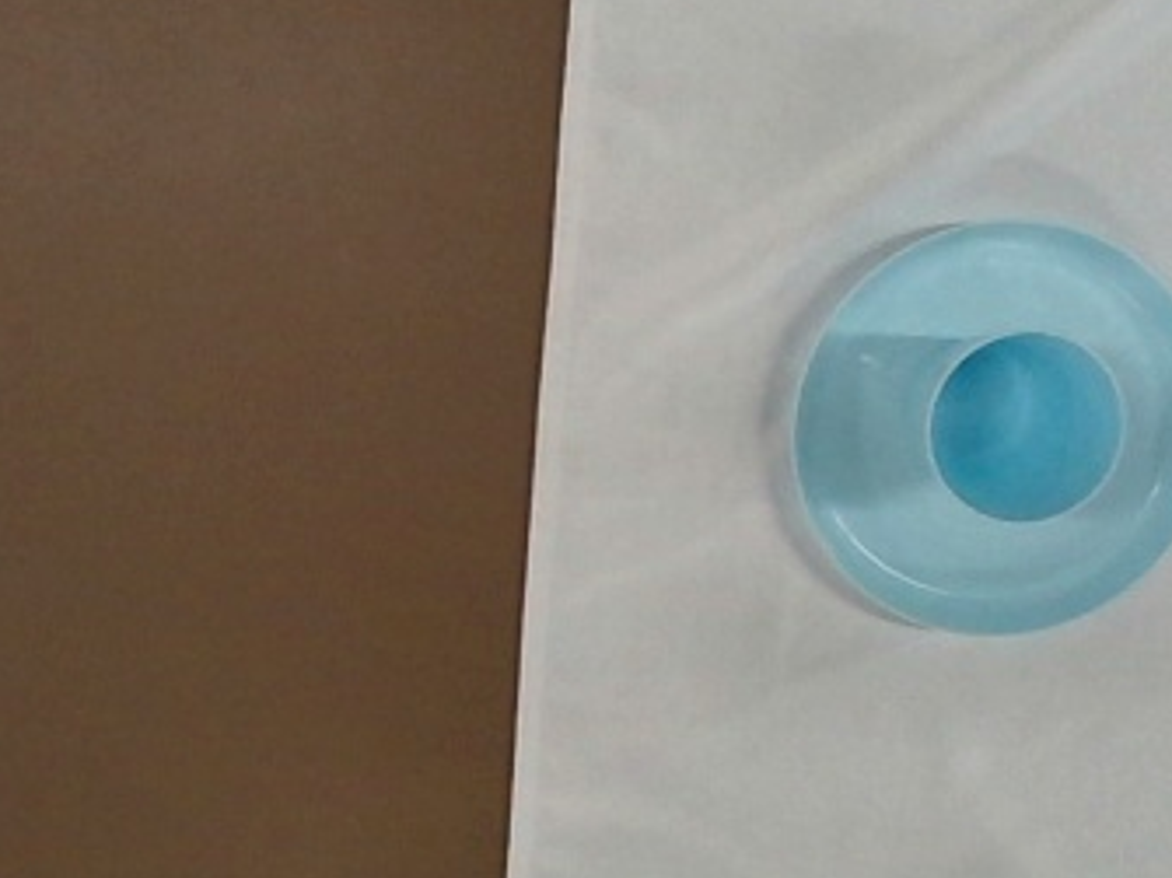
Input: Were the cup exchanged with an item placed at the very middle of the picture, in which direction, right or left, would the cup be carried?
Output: left
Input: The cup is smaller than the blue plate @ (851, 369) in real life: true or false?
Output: true
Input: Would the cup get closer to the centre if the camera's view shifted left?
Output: no
